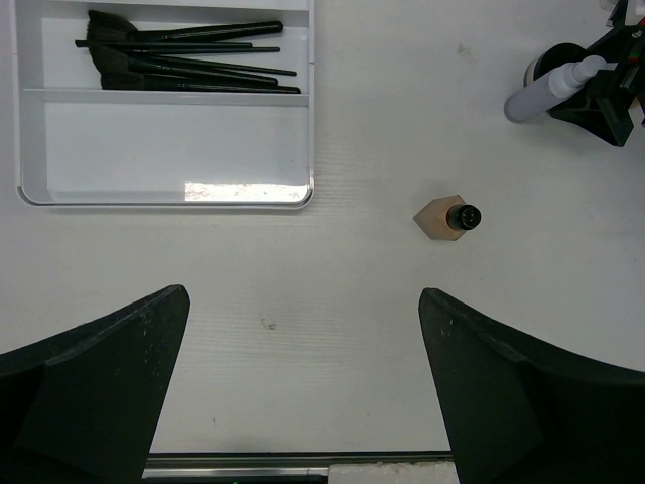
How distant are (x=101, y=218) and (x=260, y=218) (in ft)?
0.527

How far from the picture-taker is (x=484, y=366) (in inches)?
3.64

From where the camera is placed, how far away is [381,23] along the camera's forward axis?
407 mm

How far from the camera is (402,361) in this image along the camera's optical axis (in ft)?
1.399

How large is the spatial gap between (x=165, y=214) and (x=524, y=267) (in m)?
0.388

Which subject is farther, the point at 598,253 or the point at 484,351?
the point at 598,253

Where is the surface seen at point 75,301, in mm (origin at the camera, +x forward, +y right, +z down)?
(398, -248, 54)

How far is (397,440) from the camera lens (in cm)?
43.1

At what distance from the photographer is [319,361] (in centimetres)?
42.0

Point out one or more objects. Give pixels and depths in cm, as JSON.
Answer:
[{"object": "white tray", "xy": [161, 200], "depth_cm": 39.5}, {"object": "brushes", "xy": [194, 64], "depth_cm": 38.4}]

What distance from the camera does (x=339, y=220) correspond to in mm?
414

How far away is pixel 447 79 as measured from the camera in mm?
416

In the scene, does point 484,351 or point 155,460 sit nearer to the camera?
point 484,351

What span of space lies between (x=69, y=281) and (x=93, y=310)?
0.037 m

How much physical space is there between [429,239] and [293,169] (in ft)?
0.531

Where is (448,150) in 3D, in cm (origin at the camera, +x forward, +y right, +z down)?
(41.9, 13.9, -10.4)

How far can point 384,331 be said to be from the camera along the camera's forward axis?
423 mm

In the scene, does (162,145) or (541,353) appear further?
(162,145)
